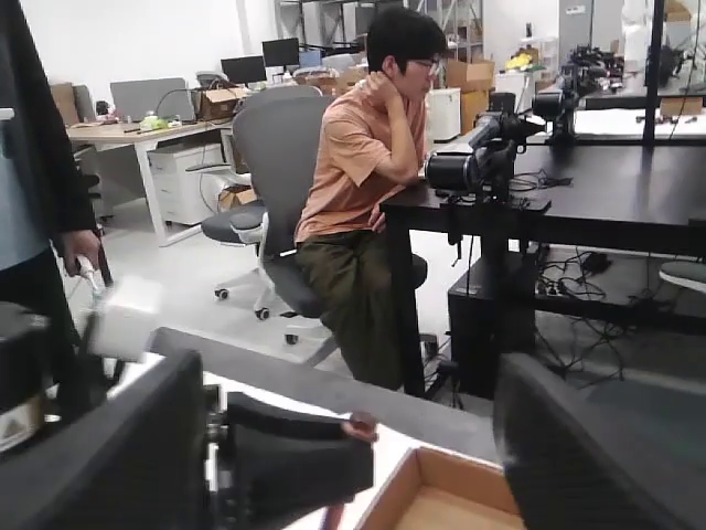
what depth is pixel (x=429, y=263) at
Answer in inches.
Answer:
108.3
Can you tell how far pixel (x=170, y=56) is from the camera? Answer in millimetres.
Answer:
4737
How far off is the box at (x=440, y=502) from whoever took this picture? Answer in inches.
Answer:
19.6
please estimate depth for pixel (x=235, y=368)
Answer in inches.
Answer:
29.9
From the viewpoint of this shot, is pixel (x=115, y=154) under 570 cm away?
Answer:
yes
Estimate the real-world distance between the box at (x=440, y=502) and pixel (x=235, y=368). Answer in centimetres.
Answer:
36.3
